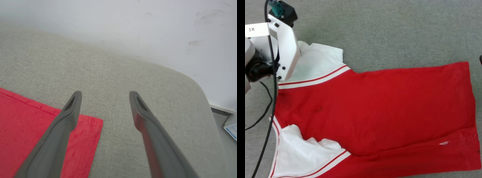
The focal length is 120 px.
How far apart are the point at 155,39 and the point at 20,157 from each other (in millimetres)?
534

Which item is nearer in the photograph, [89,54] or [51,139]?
[51,139]

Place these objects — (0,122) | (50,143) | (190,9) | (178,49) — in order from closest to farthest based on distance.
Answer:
(50,143)
(0,122)
(190,9)
(178,49)

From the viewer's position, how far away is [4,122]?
0.536 feet

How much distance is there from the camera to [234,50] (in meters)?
0.493

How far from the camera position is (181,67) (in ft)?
1.906

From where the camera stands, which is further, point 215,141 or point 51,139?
point 215,141

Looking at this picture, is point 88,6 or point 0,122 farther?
point 88,6

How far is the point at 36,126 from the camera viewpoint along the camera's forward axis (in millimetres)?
174

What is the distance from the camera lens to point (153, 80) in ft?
1.066

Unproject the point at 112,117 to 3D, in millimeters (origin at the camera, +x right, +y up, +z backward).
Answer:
(-12, -52, -224)

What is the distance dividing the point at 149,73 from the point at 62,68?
0.736 ft

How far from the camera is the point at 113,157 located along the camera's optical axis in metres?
0.188

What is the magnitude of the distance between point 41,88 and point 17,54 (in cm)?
12.0

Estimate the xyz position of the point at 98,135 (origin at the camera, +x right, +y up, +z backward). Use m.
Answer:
(-0.034, -0.076, -0.195)

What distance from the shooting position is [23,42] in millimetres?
279

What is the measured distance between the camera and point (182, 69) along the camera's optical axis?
59.1cm

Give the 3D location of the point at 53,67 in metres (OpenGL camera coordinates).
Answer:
(-0.144, 0.047, -0.251)

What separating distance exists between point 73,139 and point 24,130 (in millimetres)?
74

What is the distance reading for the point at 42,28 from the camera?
0.498 m

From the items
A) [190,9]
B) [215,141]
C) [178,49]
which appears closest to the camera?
[215,141]

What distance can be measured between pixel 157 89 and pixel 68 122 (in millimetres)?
264

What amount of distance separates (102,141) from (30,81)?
0.176m
